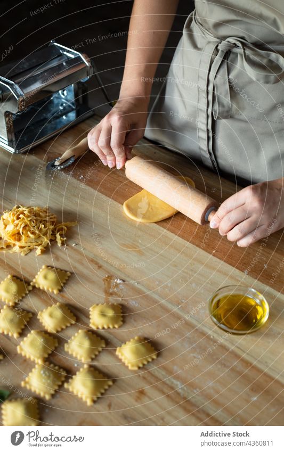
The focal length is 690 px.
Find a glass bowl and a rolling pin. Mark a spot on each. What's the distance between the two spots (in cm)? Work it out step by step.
Glass bowl: pixel (238, 309), depth: about 99.3 cm
Rolling pin: pixel (171, 189), depth: about 109.1 cm
Offset in the image plane: about 20.2 cm
Depth offset = 109.1 - 99.3 = 9.8 cm
Distance = sqrt(offset in the image plane^2 + depth offset^2) = sqrt(20.2^2 + 9.8^2) = 22.5 cm
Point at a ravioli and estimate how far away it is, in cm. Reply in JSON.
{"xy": [88, 384], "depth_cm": 91.4}
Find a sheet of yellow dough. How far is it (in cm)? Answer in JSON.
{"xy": [150, 206], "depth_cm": 113.8}
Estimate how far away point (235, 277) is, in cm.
104.2
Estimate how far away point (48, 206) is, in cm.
114.5
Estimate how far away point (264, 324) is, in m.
0.98
